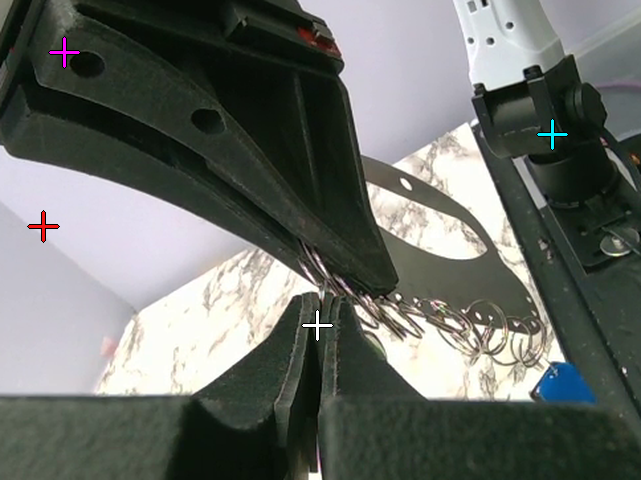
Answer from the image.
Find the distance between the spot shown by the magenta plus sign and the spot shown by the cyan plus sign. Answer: I get 36.7cm.
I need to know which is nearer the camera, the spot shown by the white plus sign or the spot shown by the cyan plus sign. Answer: It looks like the spot shown by the white plus sign is nearer.
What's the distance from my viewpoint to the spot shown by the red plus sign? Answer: Looks like 92.7cm.
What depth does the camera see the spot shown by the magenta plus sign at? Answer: It's 12.6cm away.
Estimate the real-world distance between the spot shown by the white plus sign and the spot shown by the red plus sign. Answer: approx 93.9cm
